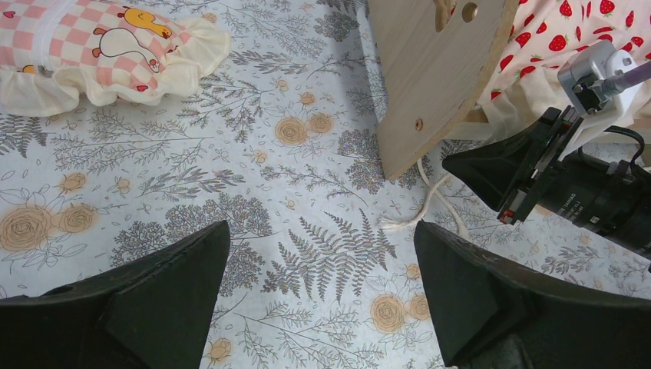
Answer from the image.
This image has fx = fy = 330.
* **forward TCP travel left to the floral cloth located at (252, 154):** 19.5 centimeters
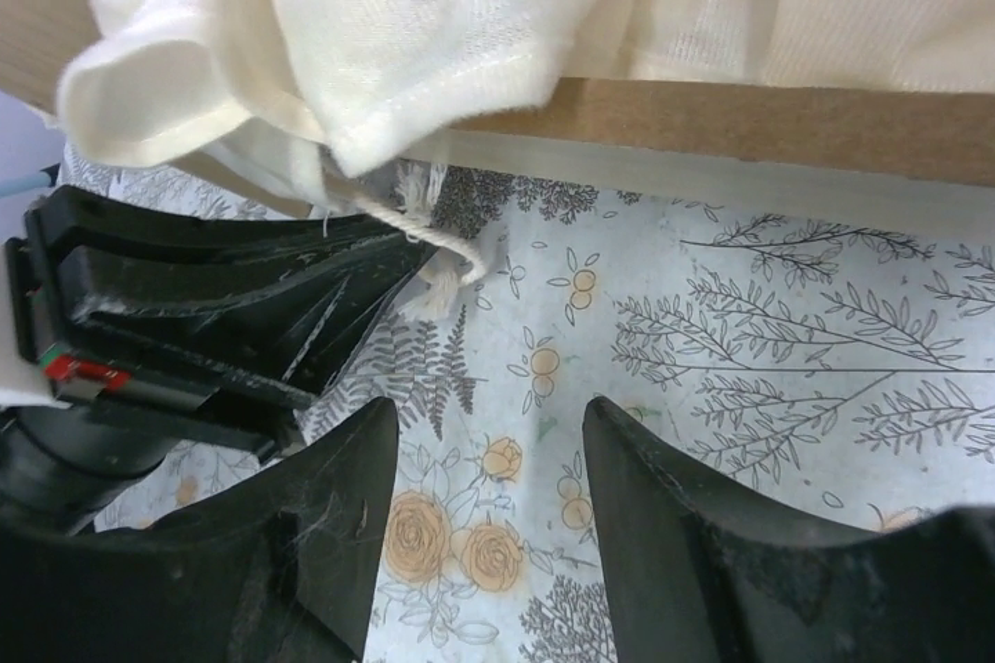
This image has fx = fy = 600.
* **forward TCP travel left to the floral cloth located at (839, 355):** 3.6 centimeters
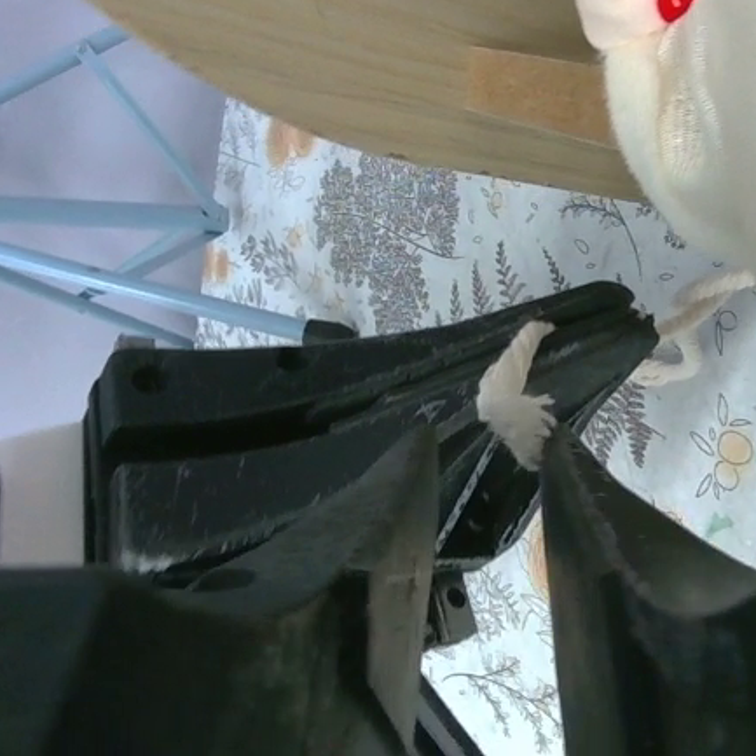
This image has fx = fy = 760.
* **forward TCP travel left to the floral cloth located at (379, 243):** 23.0 centimeters
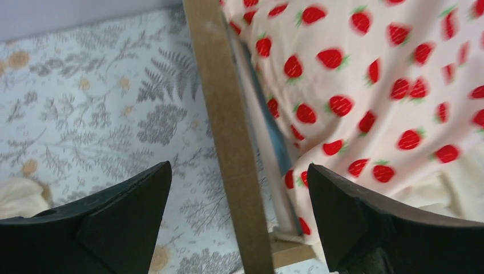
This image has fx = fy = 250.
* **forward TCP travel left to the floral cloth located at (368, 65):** 6.8 centimeters
